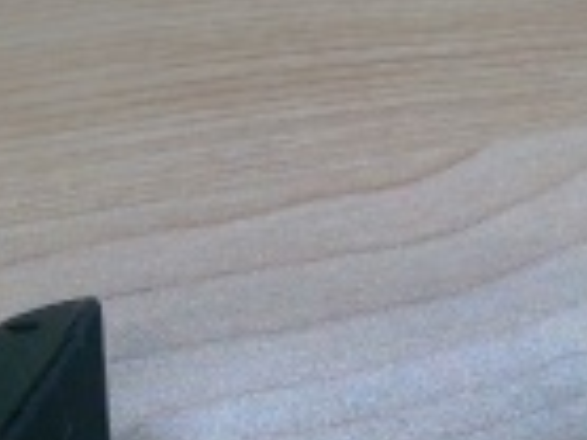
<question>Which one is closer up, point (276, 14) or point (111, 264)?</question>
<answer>Point (111, 264)</answer>
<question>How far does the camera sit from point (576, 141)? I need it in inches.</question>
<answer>Around 5.4 inches</answer>
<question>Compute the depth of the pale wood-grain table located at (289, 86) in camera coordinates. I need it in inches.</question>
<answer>Around 5.6 inches</answer>
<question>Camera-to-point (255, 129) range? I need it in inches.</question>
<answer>Around 5.4 inches</answer>
